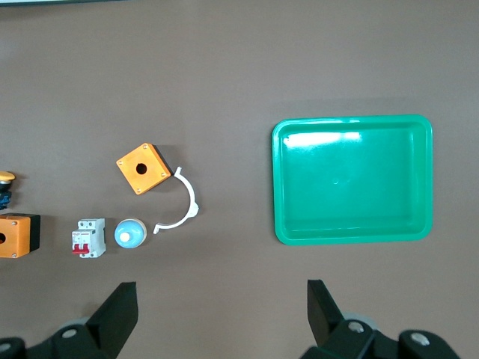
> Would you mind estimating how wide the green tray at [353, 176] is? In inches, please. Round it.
13 in.
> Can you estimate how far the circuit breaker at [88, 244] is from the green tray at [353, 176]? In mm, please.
566 mm.
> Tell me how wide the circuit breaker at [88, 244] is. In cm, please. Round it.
6 cm.
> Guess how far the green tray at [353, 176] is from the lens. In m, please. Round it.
0.63 m.
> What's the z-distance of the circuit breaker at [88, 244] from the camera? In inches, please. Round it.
22 in.
